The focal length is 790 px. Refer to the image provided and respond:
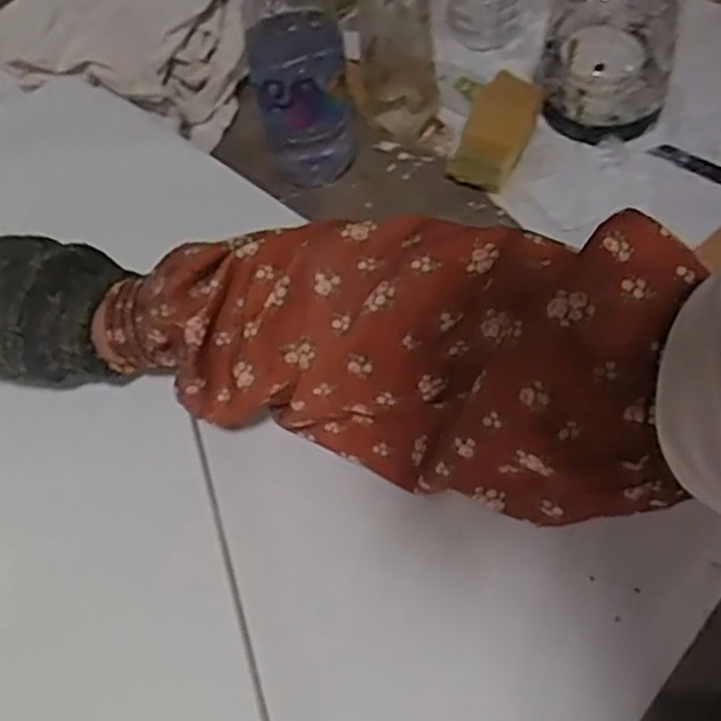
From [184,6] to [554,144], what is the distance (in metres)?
0.331

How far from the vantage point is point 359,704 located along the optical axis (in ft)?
1.320

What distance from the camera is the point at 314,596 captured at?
40.5 cm

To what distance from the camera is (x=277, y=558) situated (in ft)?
1.328

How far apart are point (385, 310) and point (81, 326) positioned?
162mm

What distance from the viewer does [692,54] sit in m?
0.629

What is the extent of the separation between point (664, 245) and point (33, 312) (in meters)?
0.288

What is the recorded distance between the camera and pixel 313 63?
52.5 centimetres

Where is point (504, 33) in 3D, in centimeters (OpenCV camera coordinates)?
(12.6, -28.6, 67.5)

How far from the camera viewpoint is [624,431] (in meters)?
0.257

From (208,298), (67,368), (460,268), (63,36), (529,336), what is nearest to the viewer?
(529,336)

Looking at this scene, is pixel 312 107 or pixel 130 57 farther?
pixel 130 57

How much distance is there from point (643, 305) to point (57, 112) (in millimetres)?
487

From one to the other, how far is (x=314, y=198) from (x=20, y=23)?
0.268 m

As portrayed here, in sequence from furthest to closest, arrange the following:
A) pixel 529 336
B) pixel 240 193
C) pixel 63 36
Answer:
pixel 63 36 > pixel 240 193 > pixel 529 336

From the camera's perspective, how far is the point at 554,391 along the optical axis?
0.848 feet

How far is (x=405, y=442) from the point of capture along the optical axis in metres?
0.370

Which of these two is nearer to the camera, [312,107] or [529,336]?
[529,336]

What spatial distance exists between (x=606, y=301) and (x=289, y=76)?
13.83 inches

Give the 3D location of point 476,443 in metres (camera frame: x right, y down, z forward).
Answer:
(0.043, 0.030, 0.289)

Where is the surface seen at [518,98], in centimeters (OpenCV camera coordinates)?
(11.8, -19.6, 57.9)

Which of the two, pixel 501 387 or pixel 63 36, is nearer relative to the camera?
pixel 501 387

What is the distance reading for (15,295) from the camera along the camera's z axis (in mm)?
382
